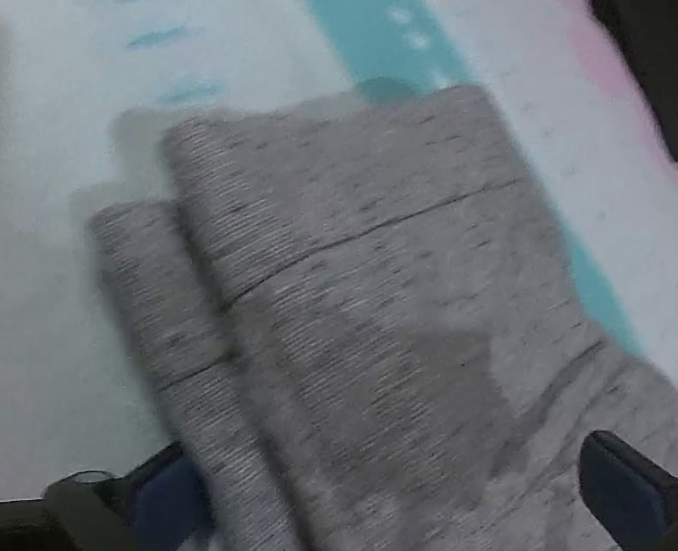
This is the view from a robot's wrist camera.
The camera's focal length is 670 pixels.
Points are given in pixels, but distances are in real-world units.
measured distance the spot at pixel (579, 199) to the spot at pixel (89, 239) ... 9.5 inches
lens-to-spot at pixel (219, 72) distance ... 7.7 inches
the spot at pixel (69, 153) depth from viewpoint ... 6.3 inches
